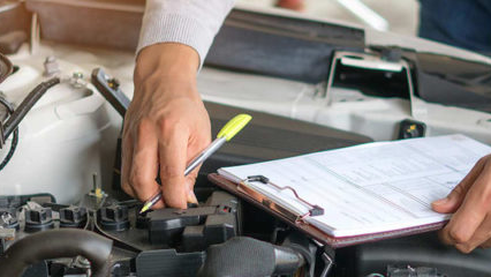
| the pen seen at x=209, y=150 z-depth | 41.5 inches |
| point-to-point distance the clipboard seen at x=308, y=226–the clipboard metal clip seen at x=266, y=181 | 3.4 inches |
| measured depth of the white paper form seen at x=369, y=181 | 41.3 inches |
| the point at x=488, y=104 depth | 50.3 inches |
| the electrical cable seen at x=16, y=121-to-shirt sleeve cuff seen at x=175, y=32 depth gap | 6.3 inches |
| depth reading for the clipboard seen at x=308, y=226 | 37.4 inches |
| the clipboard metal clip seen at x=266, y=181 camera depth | 40.0 inches |
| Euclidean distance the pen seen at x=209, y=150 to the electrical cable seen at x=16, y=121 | 7.6 inches |
